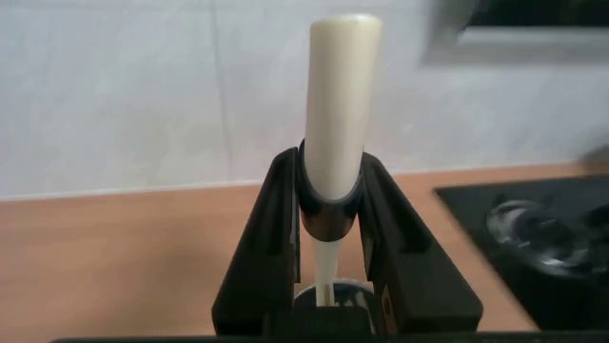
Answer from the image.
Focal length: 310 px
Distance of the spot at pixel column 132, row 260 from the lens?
Approx. 22.4 in
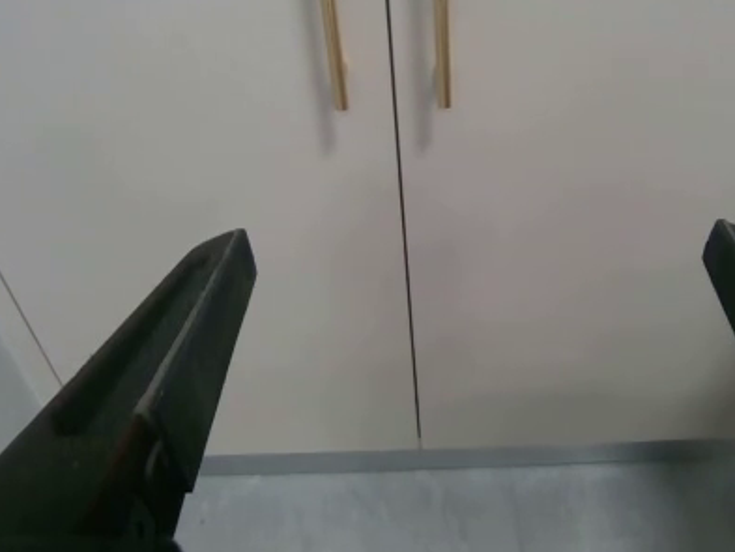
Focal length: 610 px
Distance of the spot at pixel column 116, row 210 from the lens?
Approx. 23.6 in
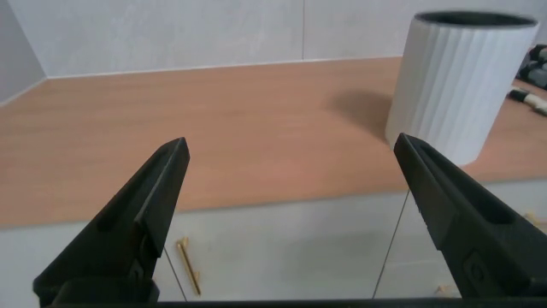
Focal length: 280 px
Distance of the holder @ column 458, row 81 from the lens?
Approx. 14.2 in
